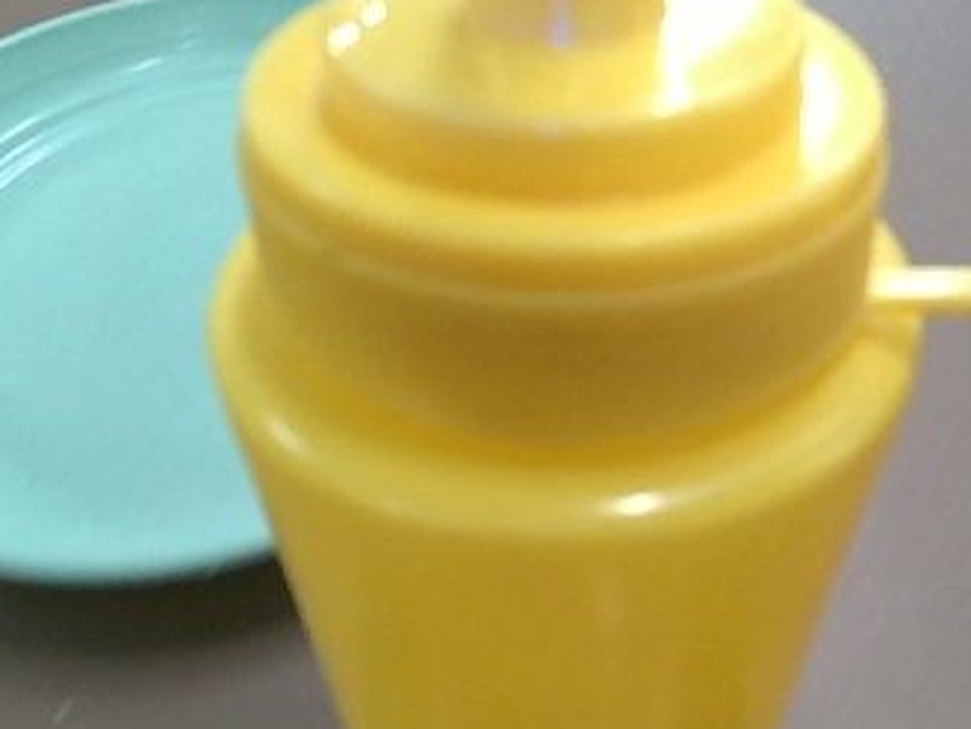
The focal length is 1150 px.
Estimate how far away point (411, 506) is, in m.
0.074
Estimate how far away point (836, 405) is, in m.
0.080
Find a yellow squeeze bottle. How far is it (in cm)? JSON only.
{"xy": [565, 379], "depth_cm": 7.1}
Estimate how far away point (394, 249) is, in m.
0.068
